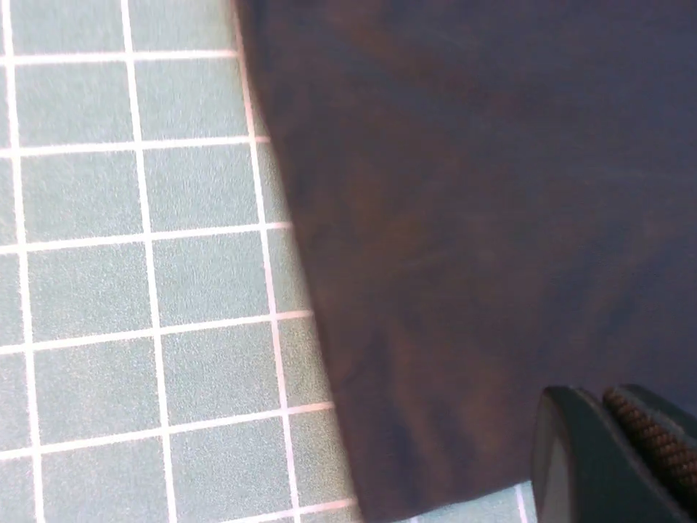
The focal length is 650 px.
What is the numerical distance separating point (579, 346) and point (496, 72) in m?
0.133

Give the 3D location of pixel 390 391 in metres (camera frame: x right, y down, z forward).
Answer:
(0.018, 0.055, 0.278)

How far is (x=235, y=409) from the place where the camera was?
0.268m

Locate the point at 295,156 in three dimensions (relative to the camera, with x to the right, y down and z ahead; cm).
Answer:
(-2.4, -4.6, 29.0)

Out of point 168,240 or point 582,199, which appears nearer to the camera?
point 168,240

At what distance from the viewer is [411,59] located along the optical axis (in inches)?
12.04

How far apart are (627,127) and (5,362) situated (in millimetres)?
294

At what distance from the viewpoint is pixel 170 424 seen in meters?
0.261

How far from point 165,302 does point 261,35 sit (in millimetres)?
126

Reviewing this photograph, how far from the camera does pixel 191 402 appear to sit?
265mm

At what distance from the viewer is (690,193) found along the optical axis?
32.1 cm

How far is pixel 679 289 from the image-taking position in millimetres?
310

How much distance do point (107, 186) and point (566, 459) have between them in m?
0.229

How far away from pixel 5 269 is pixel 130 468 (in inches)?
3.65

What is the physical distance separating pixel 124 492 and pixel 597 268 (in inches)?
8.84

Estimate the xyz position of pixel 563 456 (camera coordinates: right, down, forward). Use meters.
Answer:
(0.031, 0.029, 0.096)

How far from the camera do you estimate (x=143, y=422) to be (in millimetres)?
259

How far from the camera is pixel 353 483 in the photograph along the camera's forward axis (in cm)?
27.0

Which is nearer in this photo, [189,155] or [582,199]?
[189,155]

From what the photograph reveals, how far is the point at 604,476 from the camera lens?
88mm

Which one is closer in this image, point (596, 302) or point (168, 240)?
point (168, 240)
